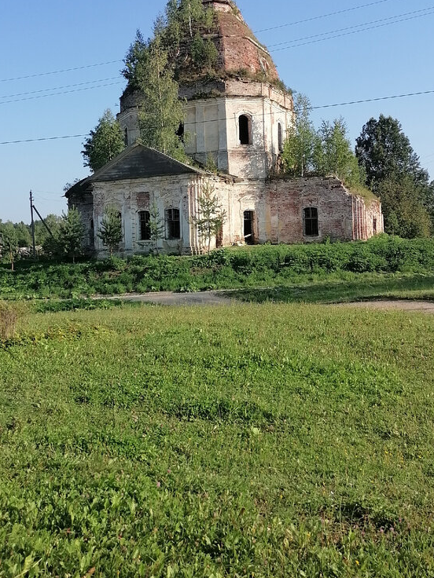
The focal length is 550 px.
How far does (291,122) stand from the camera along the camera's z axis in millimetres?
37992

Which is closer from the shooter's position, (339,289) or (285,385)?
(285,385)

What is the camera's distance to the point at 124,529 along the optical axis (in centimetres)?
400

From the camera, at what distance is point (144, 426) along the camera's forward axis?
620 centimetres

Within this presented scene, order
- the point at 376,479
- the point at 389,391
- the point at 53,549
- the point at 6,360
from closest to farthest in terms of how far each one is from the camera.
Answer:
the point at 53,549
the point at 376,479
the point at 389,391
the point at 6,360

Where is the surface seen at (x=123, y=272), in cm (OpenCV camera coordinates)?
(-438, -80, 2549)

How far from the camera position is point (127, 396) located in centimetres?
718

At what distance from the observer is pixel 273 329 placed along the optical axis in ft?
35.9

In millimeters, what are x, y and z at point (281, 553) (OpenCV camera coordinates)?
(425, 1751, 3881)

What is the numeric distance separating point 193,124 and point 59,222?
35.6ft

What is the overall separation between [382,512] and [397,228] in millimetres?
45965

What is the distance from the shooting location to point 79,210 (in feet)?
113

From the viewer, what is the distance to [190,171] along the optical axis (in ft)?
96.4

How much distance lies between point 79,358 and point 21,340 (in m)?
1.69

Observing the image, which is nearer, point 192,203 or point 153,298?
point 153,298

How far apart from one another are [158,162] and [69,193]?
1070 cm

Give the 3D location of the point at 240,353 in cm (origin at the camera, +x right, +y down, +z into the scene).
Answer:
(36, 102, 904)

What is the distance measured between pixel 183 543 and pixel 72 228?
1128 inches

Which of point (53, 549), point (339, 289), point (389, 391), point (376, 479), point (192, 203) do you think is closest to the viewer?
point (53, 549)

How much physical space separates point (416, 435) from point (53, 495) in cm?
382

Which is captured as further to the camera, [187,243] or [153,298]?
[187,243]

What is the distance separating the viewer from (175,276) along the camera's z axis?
24247 mm

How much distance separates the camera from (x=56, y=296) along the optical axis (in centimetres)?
2257
